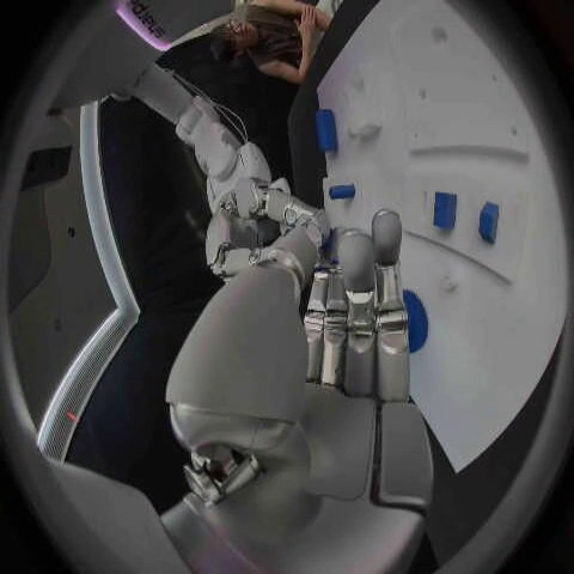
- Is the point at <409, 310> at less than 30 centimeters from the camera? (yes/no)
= yes
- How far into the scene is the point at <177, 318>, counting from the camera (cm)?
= 129.9
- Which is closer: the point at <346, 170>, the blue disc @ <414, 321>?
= blue disc @ <414, 321>
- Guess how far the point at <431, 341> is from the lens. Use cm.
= 12.8
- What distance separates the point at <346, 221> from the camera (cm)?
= 26.1
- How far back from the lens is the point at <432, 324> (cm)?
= 12.6
